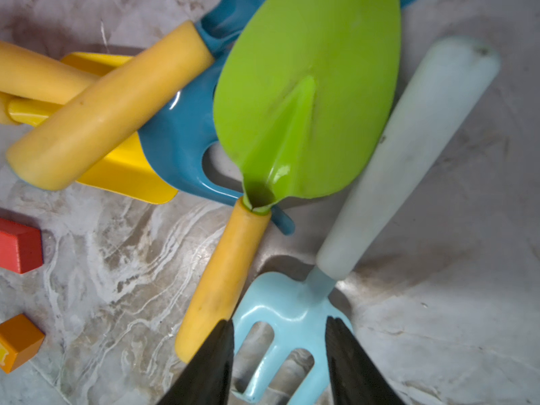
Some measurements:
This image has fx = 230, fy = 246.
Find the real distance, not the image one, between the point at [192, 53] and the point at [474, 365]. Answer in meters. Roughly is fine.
It's about 0.20 meters.

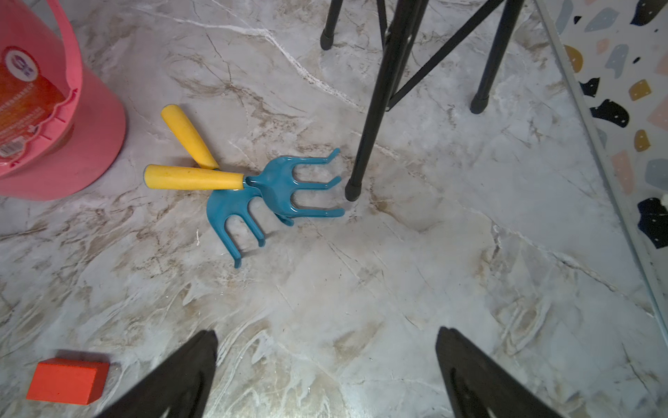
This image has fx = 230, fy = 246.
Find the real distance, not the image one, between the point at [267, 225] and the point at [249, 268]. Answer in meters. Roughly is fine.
It's about 0.05 meters.

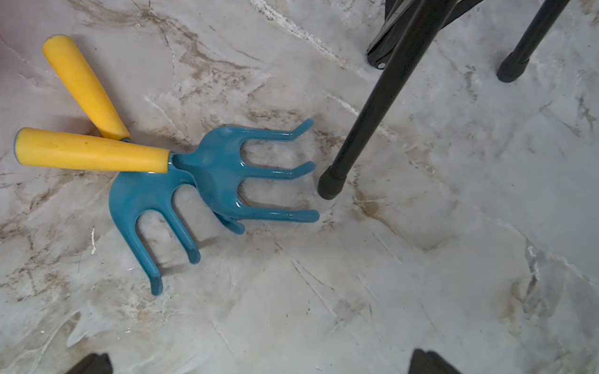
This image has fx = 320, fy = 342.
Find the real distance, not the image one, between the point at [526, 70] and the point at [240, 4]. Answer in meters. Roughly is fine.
It's about 0.27 meters.

